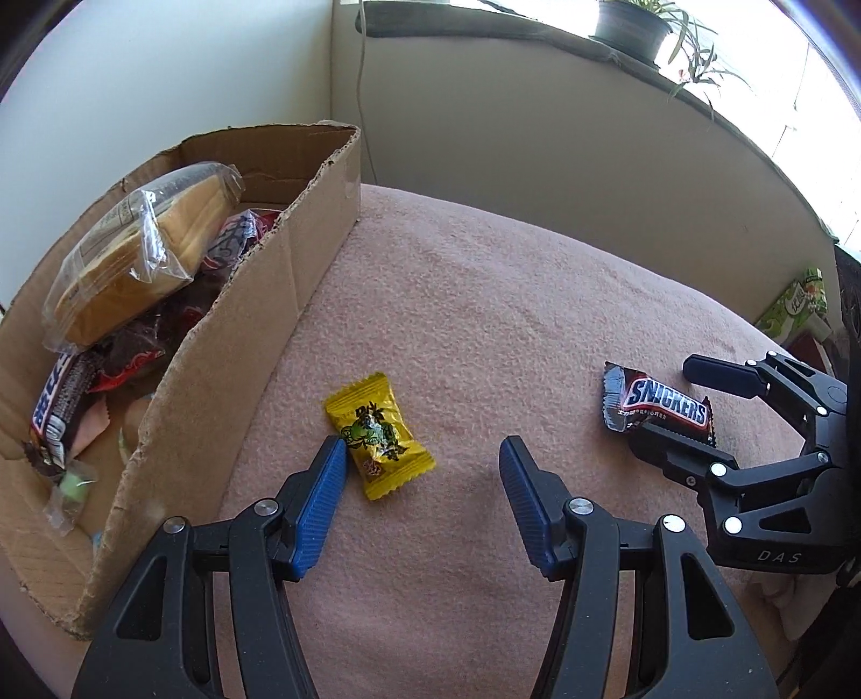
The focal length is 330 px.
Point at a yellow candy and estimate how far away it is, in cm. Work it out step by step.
Pixel: (363, 411)
Edge pixels: (349, 450), (402, 420)
Span in pixels = √((402 - 349)² + (450 - 420)²) = 61 px
Real span ≈ 2.3 cm
Depth = focal length · real span / span in pixels = 330 · 2.3 / 61 = 12.4 cm
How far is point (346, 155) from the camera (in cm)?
13.8
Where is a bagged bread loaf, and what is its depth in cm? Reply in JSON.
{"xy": [156, 263], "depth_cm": 8.3}
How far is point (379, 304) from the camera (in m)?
0.16
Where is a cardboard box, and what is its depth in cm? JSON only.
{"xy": [303, 171], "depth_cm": 18.6}
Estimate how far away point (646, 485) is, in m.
0.12
